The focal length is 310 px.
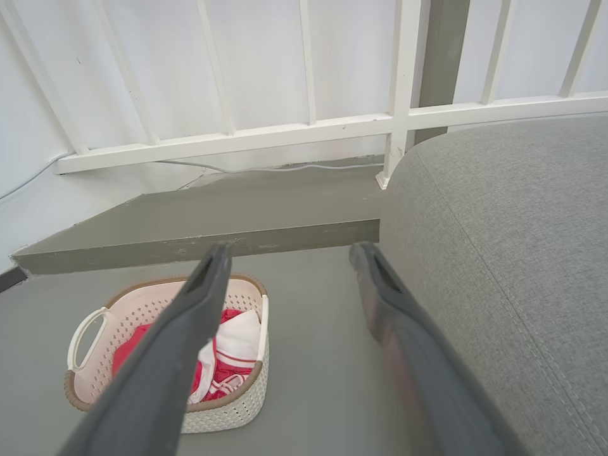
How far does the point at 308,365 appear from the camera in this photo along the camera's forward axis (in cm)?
52.6

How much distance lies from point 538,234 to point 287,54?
788mm

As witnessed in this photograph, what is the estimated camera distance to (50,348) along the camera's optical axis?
0.590 m

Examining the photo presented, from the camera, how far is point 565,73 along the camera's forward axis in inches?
29.33

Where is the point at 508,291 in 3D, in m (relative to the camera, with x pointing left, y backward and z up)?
(-0.157, -0.246, -0.048)

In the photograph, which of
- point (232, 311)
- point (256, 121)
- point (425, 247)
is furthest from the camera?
point (256, 121)

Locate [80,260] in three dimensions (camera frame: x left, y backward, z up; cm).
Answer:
(57.0, -74.4, -8.4)

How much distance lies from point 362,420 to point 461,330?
0.897 feet

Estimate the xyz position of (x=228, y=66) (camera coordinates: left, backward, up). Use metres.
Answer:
(0.211, -0.850, 0.454)

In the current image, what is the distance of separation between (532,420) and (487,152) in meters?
0.283

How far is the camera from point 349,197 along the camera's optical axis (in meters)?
0.794

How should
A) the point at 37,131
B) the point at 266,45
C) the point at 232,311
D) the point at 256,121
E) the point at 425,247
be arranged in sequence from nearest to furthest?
1. the point at 425,247
2. the point at 232,311
3. the point at 37,131
4. the point at 266,45
5. the point at 256,121

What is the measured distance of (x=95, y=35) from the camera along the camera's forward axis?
68.2 centimetres

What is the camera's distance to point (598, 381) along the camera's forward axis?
18.2 centimetres

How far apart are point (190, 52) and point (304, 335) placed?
0.776 metres

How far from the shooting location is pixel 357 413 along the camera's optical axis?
0.460 m

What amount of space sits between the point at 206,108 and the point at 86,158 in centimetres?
35.8

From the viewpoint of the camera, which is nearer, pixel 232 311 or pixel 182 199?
pixel 232 311

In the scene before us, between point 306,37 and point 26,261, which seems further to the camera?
point 26,261

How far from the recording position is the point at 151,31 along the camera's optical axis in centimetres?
76.6

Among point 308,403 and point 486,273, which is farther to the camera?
point 308,403

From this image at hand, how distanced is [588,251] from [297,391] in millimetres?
416

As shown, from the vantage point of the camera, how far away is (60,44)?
2.106 feet
